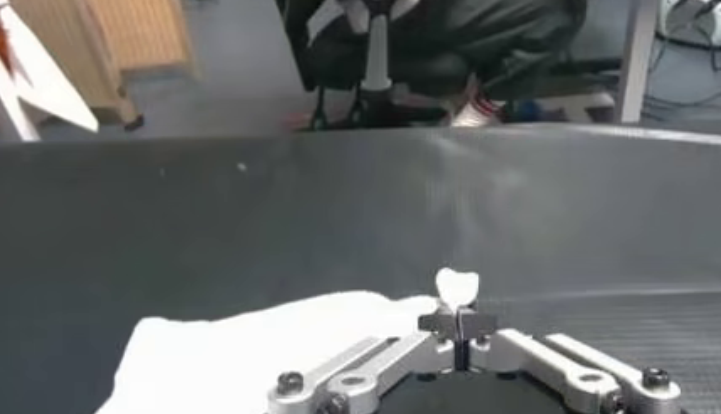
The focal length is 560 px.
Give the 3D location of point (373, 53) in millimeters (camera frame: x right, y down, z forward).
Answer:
(33, -363, 1302)

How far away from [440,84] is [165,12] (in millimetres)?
1409

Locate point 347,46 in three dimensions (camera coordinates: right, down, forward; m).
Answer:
(-0.029, -0.407, 1.407)

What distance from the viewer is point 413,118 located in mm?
1455

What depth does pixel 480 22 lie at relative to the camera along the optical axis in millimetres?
1302

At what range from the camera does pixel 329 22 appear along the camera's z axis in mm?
1447

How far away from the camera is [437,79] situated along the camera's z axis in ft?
4.445

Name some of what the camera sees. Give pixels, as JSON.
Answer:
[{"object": "T-shirt", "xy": [223, 366]}]

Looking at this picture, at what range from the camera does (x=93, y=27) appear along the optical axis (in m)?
1.985

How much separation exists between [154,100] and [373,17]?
150.9 centimetres

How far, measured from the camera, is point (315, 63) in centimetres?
148.7

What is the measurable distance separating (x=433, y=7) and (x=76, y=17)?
1.309 m

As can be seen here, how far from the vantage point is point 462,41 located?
1.316m

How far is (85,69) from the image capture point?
2.063 meters
